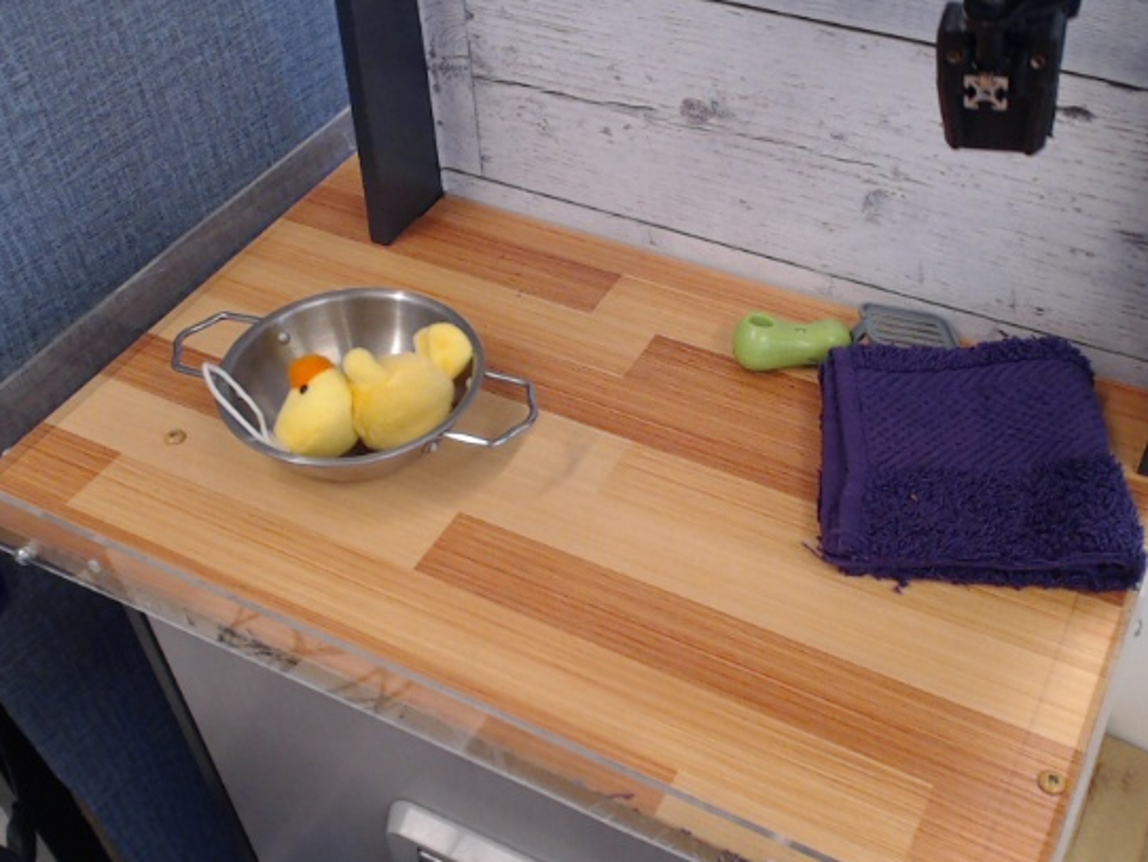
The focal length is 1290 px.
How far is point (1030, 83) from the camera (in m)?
0.326
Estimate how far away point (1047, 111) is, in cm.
33.7
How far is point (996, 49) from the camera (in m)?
0.312
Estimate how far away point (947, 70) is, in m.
0.332
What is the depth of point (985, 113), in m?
0.353
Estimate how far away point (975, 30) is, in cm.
30.3
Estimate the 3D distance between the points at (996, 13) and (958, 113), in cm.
4.7
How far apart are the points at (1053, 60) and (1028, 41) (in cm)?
1.3
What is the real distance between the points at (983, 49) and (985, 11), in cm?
1.0
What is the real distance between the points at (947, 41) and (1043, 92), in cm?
2.8
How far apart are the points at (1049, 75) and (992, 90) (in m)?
0.017
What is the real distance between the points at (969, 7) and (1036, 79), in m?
0.031
